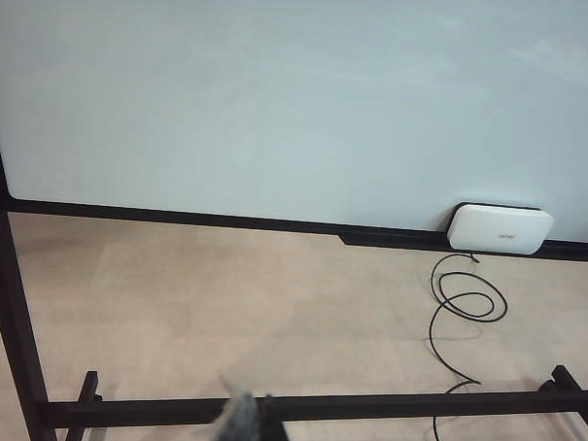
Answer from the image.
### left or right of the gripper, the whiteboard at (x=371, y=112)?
Easy: right.

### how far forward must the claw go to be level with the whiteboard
Around 16.4 inches to go.

